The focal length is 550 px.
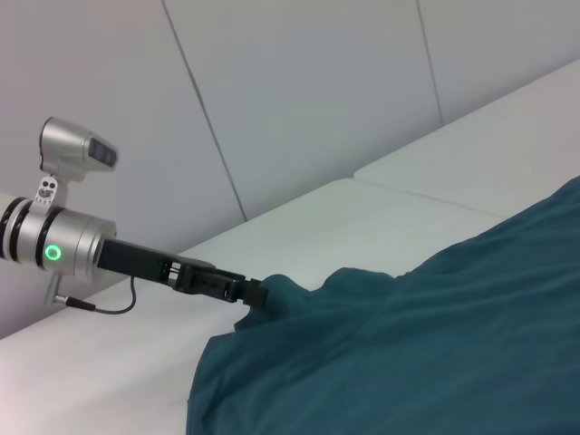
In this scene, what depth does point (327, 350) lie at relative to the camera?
1.508 feet

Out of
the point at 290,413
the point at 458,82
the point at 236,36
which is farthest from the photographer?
the point at 458,82

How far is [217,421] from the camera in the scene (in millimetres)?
429

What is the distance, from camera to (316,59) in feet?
2.794

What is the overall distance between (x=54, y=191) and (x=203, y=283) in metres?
0.142

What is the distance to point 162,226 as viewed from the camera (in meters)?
0.821

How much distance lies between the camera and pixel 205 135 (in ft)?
2.671

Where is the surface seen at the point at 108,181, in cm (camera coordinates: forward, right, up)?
(77.6, -26.3, 5.3)

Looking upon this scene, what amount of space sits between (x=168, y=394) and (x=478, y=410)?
0.268 metres

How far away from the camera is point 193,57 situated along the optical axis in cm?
78.1

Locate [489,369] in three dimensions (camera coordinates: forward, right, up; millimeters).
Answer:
(387, 136, -105)

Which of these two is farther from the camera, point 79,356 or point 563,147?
point 563,147

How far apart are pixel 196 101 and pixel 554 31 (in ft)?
2.188

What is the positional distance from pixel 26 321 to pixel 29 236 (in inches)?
15.68

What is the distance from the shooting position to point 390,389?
1.312 feet

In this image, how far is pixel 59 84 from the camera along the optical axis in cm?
72.3

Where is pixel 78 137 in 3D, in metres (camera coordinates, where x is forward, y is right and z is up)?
(0.447, -0.175, 0.066)

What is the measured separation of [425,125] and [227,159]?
358 millimetres

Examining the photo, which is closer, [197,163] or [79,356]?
[79,356]

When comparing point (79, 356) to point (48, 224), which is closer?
point (48, 224)

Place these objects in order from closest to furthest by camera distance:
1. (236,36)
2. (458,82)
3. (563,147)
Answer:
(563,147), (236,36), (458,82)

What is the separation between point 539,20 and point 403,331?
2.549ft

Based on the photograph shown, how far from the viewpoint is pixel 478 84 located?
976 millimetres
